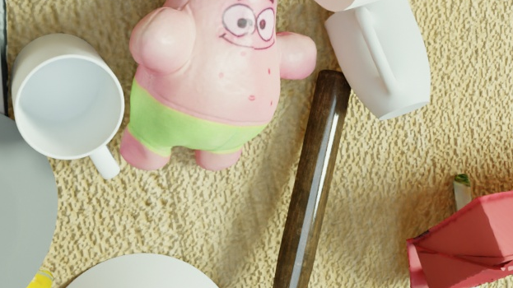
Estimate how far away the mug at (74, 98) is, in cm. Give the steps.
Edge pixels: (66, 33), (66, 159)
Actual size ≈ 9.4 cm
Size in pixels = 159 - 33 = 126 px
Focal length ≈ 760 px
Distance from the camera = focal length · actual size / size in pixels = 760 · 9.4 / 126 = 56.7 cm
